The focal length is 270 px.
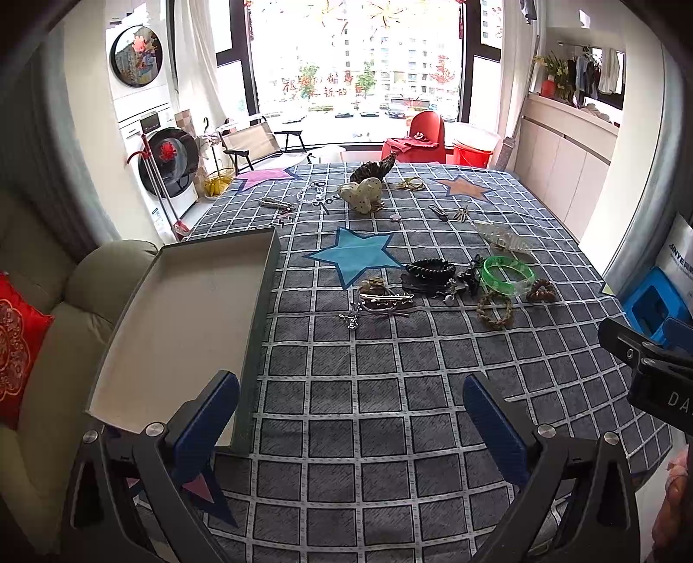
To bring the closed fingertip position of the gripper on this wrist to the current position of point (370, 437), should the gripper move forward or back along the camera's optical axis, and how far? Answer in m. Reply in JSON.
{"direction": "forward", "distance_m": 0.068}

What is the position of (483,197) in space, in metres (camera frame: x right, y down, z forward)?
(0.283, -0.209, 0.488)

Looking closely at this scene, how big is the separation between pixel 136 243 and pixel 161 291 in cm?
37.1

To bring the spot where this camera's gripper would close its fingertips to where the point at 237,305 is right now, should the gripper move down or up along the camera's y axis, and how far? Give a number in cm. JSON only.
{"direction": "up", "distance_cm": 2.4}

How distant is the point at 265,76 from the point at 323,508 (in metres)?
2.46

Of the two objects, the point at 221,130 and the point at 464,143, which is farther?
the point at 464,143

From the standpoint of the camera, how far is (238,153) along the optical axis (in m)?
1.29

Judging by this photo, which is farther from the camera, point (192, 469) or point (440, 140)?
point (440, 140)

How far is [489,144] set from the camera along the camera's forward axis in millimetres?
1595

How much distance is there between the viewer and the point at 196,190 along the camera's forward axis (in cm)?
178.3

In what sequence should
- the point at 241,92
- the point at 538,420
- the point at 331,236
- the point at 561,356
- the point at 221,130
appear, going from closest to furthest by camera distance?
the point at 538,420 < the point at 561,356 < the point at 331,236 < the point at 221,130 < the point at 241,92

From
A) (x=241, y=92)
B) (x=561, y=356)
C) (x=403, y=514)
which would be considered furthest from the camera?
(x=241, y=92)

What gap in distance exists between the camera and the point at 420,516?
0.486 ft

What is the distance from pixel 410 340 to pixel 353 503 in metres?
0.17

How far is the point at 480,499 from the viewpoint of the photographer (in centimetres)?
15.0

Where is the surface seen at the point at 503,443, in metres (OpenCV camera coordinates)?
(0.050, 0.047, 0.067)

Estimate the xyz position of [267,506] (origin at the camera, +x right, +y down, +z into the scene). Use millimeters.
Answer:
(-65, 166, 157)

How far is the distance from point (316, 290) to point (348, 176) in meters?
0.36

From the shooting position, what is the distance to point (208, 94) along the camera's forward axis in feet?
4.60

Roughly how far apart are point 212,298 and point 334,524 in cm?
28.8

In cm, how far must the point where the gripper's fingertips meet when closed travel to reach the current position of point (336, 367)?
12.2

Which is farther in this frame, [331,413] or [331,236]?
[331,236]

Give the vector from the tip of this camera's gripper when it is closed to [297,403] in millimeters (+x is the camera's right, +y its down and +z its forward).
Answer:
(-46, 60, 92)

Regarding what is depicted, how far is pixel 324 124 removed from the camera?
1.87 metres

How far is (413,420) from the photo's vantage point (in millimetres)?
206

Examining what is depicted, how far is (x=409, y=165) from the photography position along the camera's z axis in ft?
2.01

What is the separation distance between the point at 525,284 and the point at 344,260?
0.24m
